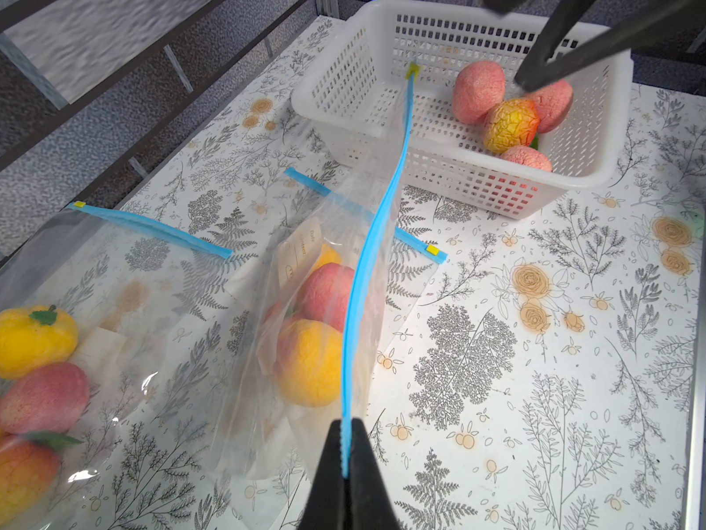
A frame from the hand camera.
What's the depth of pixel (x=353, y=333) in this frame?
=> 10.0 centimeters
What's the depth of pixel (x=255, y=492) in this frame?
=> 26.9 centimeters
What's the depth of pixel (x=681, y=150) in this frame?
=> 41.2 centimeters
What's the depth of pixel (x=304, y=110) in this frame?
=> 35.1 centimeters
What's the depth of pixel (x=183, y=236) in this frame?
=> 38.0 centimeters
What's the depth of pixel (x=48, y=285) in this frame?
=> 37.6 centimeters
